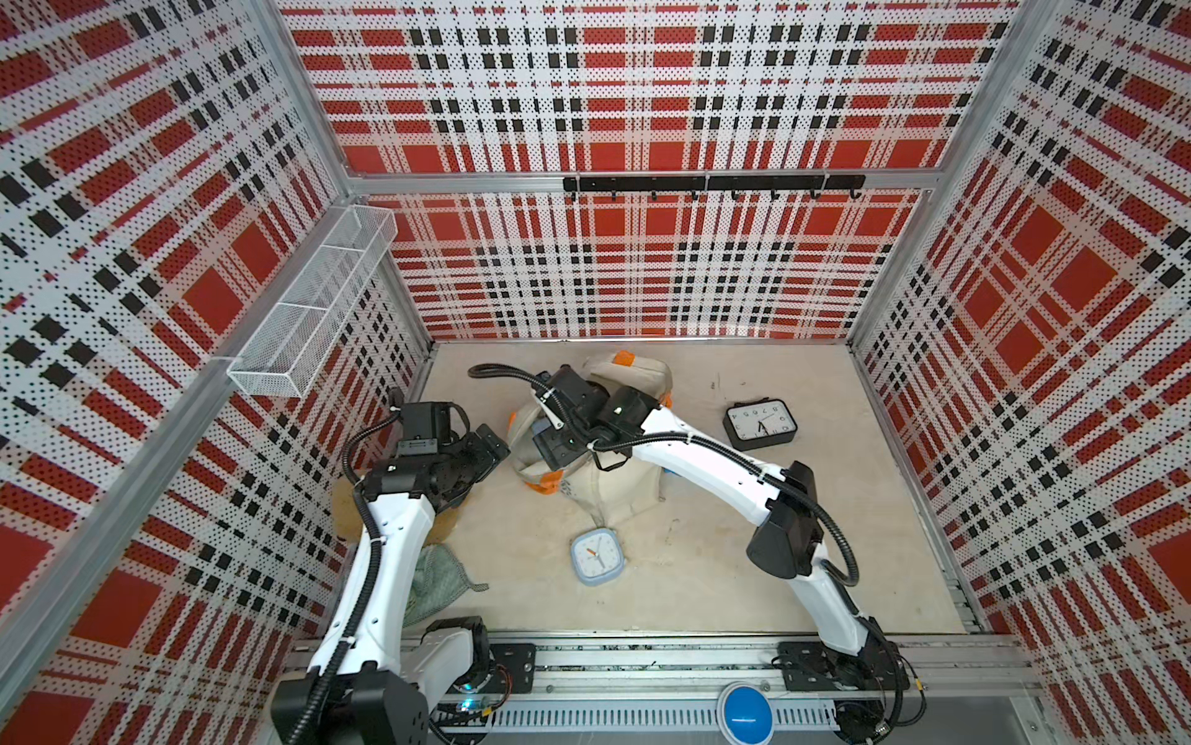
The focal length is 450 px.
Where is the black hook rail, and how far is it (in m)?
(734, 183), 0.886 m
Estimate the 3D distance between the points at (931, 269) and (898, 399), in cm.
30.9
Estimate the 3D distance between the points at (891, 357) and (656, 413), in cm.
83.6
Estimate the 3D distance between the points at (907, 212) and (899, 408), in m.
0.446
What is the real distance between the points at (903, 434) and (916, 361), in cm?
17.7
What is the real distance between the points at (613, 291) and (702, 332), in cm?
28.4
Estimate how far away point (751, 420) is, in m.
1.035
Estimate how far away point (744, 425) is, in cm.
102.8
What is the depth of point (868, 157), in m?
0.892
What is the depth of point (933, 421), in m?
0.975
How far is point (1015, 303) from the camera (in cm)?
76.9
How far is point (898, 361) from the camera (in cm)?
109.3
